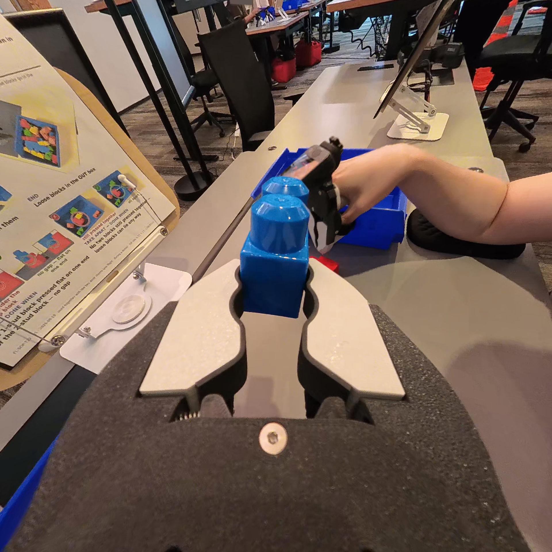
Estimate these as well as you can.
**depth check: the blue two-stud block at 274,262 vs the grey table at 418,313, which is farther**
The grey table sits farther back.

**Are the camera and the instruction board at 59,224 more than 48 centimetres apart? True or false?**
false

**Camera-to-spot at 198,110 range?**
367 centimetres.

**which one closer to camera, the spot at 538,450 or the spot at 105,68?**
The spot at 538,450, I think.

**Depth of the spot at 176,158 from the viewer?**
Roughly 264 centimetres.

